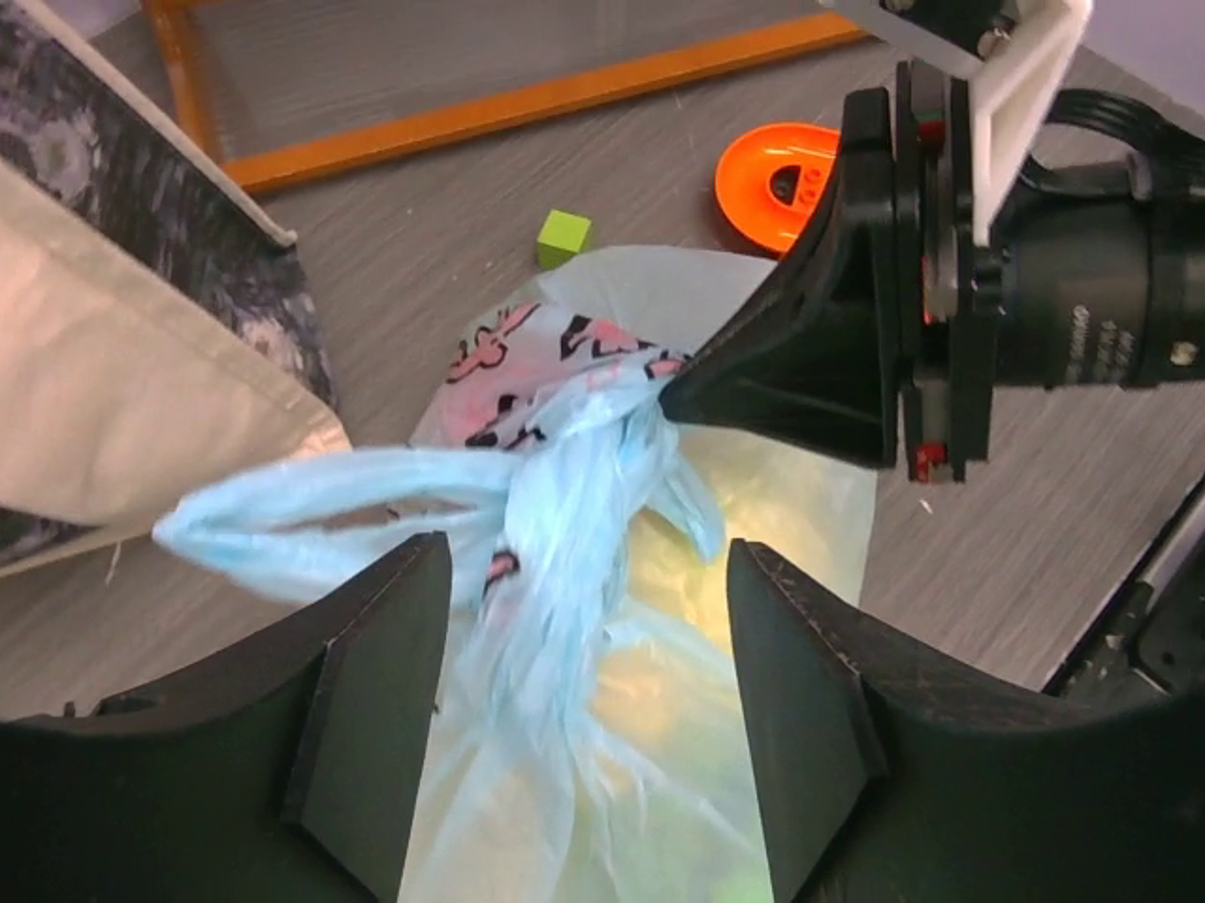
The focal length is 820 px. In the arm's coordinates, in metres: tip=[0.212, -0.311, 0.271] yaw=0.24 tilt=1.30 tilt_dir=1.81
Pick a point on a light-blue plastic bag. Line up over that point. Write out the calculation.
Light-blue plastic bag: pixel (631, 728)
Going straight down, the gripper lands at: (589, 718)
Gap right in the picture ≈ 0.016 m
Gap up in the picture ≈ -0.014 m
Picture right, in the arm's axes = (cos(yaw), sin(yaw)) = (cos(0.24), sin(0.24)) = (0.971, 0.238)
Picture up, in the arm's axes = (-sin(yaw), cos(yaw)) = (-0.238, 0.971)
Move = gap right · picture right + gap up · picture up = 0.016 · (0.971, 0.238) + (-0.014) · (-0.238, 0.971) = (0.019, -0.010) m
Target = tip + move = (0.212, -0.311) + (0.019, -0.010) = (0.231, -0.321) m
Length of the move = √(0.019² + (-0.010)²) = 0.021 m
Already lined up (within 0.02 m)? 0.021 ≥ 0.02, so no
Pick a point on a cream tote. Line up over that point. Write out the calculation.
Cream tote: pixel (64, 362)
Going straight down, the gripper lands at: (589, 718)
Gap right in the picture ≈ -0.179 m
Gap up in the picture ≈ 0.100 m
Picture right, in the arm's axes = (cos(yaw), sin(yaw)) = (cos(0.24), sin(0.24)) = (0.971, 0.238)
Picture up, in the arm's axes = (-sin(yaw), cos(yaw)) = (-0.238, 0.971)
Move = gap right · picture right + gap up · picture up = -0.179 · (0.971, 0.238) + 0.100 · (-0.238, 0.971) = (-0.198, 0.054) m
Target = tip + move = (0.212, -0.311) + (-0.198, 0.054) = (0.014, -0.257) m
Length of the move = √((-0.198)² + 0.054²) = 0.205 m
Already lined up (within 0.02 m)? 0.205 ≥ 0.02, so no
